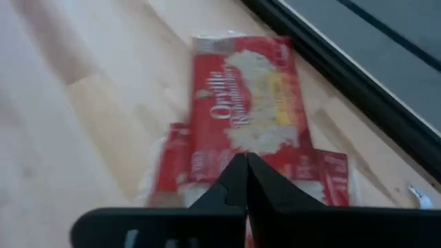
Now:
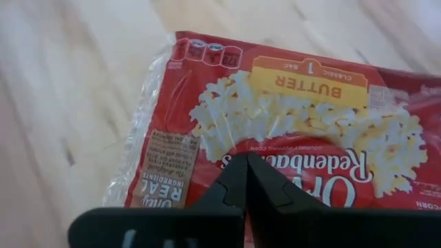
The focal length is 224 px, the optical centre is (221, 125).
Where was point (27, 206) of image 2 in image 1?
out of view
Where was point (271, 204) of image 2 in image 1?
on the gripper
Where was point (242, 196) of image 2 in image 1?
on the gripper
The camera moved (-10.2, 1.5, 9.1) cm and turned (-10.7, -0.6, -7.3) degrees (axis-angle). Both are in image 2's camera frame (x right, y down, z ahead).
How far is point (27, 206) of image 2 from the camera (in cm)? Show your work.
In image 1: out of view, so can't triangulate
Depth ≈ 9.0 cm
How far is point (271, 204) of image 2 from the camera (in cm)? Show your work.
In image 1: it moves with the camera, so can't triangulate
Depth ≈ 6.2 cm
